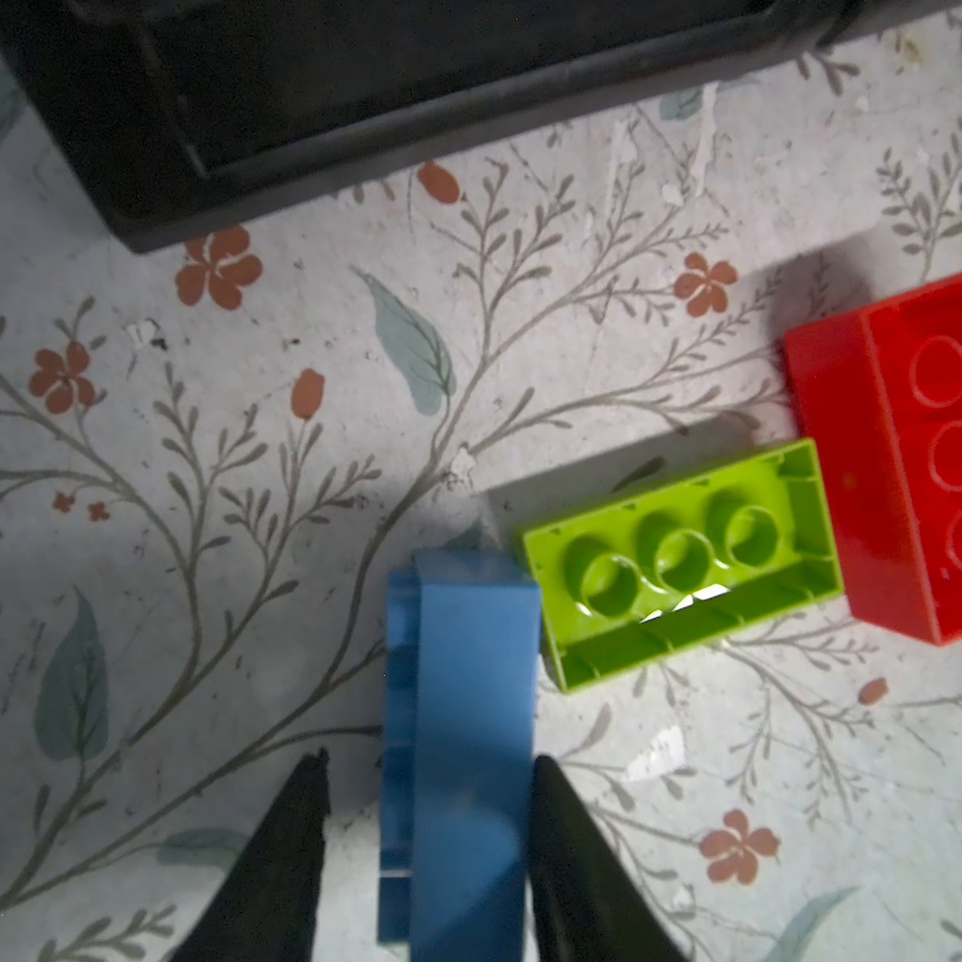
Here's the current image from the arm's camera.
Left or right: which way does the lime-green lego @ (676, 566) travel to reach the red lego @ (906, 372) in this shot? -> Right
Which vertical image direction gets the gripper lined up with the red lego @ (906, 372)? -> Up
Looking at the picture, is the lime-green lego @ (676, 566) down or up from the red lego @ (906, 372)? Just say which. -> Down
